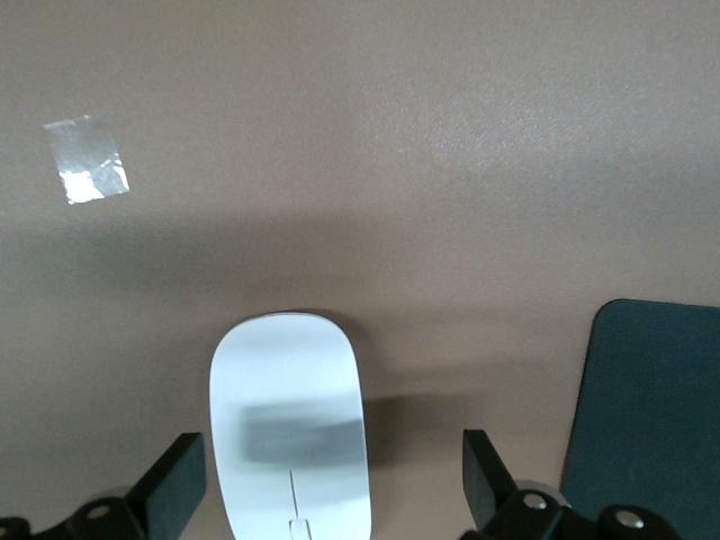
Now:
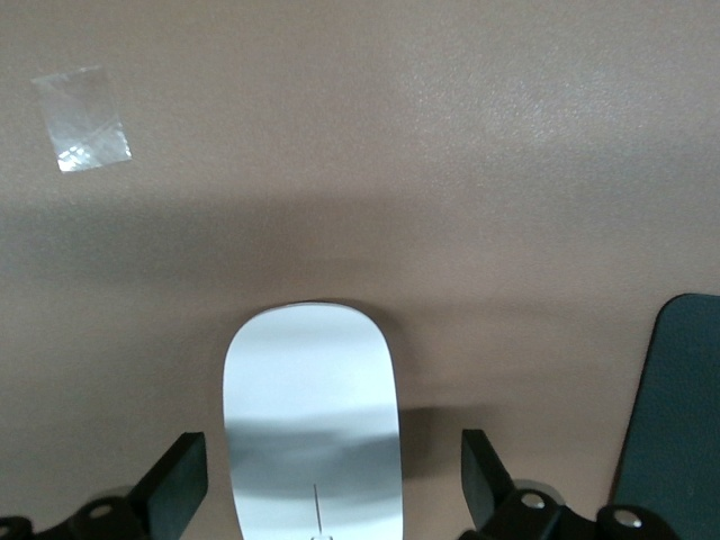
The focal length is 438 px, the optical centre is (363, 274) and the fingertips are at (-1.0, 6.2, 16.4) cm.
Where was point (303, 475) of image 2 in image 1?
[280, 464]
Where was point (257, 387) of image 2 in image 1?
[239, 388]
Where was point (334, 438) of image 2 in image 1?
[305, 431]
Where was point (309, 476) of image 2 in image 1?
[284, 465]
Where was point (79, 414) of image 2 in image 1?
[83, 416]
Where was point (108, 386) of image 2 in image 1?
[109, 390]
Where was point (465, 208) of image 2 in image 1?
[419, 228]
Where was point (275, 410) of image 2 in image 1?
[254, 407]
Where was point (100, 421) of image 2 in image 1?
[102, 421]
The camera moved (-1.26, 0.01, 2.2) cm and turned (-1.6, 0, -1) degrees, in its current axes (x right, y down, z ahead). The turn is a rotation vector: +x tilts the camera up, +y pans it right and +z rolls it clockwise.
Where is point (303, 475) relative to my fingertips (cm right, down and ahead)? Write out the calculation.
Same point in image 1: (280, 464)
Lens distortion: small
Without the rotation = (280, 464) rotated by (1.6, 0, 1) degrees = (278, 448)
Shift in y = 448 − 475 = -27 px
Pixels from centre = 448 − 274 = 174 px
Depth = (focal length × move down − pixels from centre × move ahead) ÷ shift = (438 × 0.01 − 174 × 2.2) ÷ (-27) = (4.38 − 382.8) ÷ (-27) = -378.42 ÷ (-27) = 14.0 cm
Right of the camera = (x − centre x) × depth ÷ focal length = (303 − 363) × 14.0 ÷ 438 = -1.9 cm
Down from the camera = (y − centre y) × depth ÷ focal length = (475 − 274) × 14.0 ÷ 438 = 6.4 cm
Offset = (right, down, depth) − fingertips = (-1.9, 6.4, 14.0) − (-1.0, 6.2, 16.4) = (-0.9, 0.2, -2.4) cm
Would closing now pinch that exact spot? yes
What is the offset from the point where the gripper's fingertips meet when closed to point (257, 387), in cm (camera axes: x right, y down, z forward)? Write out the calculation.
Same point in image 1: (239, 388)
Lens distortion: small
Without the rotation = (239, 388) rotated by (1.6, 0, 1) degrees = (238, 373)
Shift in x = 238 − 257 = -19 px
Pixels from centre = 238 − 363 = -125 px
Depth = (focal length × move right − pixels from centre × move ahead) ÷ shift = (438 × (-1.26) − (-125) × 2.2) ÷ (-19) = (-551.88 − (-275)) ÷ (-19) = -276.88 ÷ (-19) = 14.6 cm
Right of the camera = (x − centre x) × depth ÷ focal length = (257 − 363) × 14.6 ÷ 438 = -3.5 cm
Down from the camera = (y − centre y) × depth ÷ focal length = (387 − 274) × 14.6 ÷ 438 = 3.8 cm
Offset = (right, down, depth) − fingertips = (-3.5, 3.8, 14.6) − (-1.0, 6.2, 16.4) = (-2.5, -2.4, -1.8) cm
Would closing now pinch that exact spot? no
